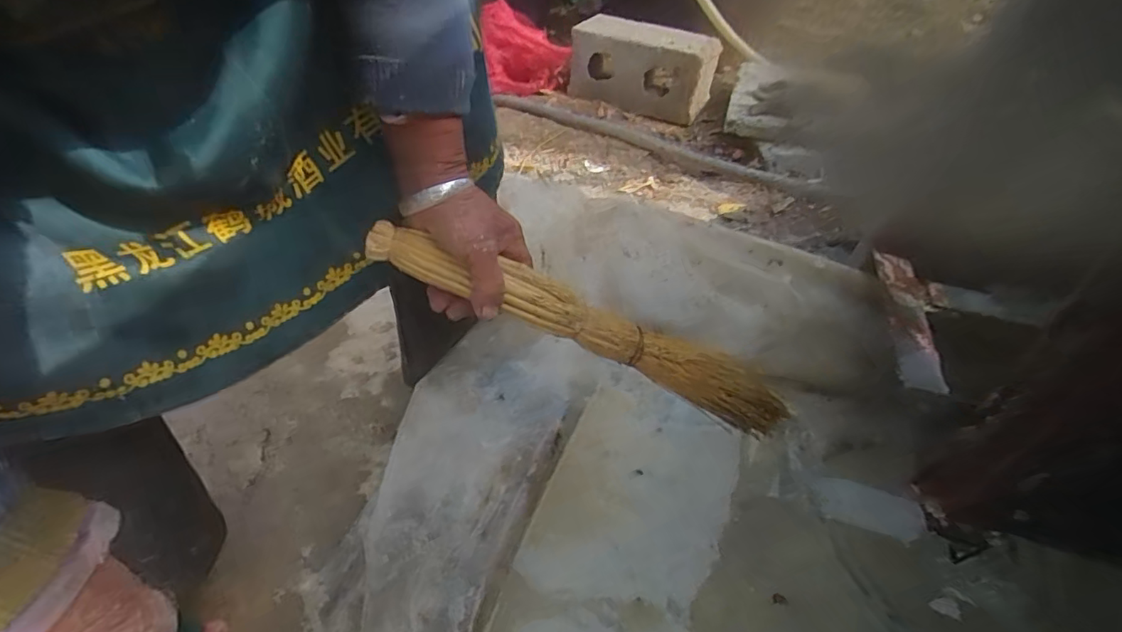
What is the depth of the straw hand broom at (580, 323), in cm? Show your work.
Edges: (372, 225), (788, 417)
Physical size ≈ 37.6 cm
Size in pixels = √((788 - 372)² + (417 - 225)²) = 458 px
Focal length ≈ 540 px
Distance = focal length × physical size / size in pixels = 540 × 37.6 / 458 = 44.3 cm
